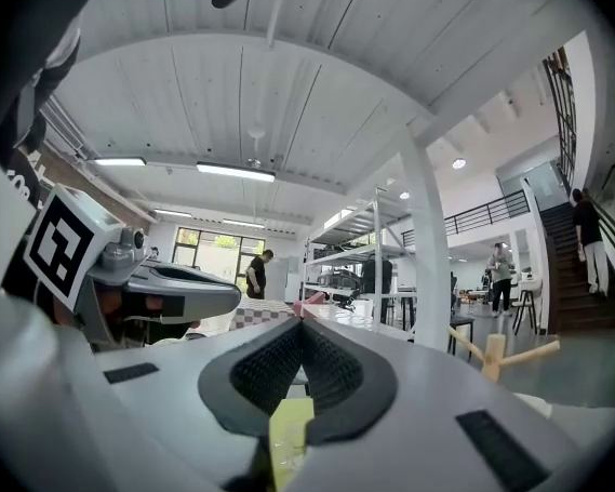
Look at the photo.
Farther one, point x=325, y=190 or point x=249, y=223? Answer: point x=249, y=223
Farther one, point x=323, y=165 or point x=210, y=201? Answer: point x=210, y=201
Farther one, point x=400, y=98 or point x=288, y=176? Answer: point x=288, y=176
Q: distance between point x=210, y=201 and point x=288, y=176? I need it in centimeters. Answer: ~251 centimetres
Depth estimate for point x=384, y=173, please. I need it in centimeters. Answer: ~212 centimetres
